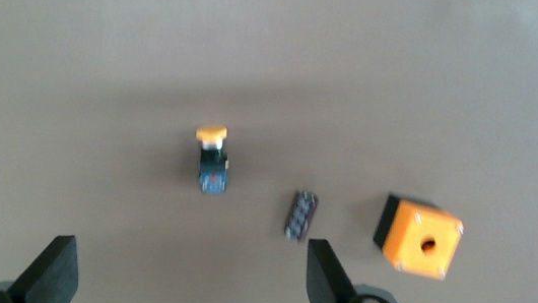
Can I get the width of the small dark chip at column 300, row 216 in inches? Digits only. 1.2
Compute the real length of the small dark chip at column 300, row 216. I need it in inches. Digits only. 2.7
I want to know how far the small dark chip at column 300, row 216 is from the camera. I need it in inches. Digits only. 20.4
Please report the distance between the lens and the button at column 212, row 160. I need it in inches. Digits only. 19.6
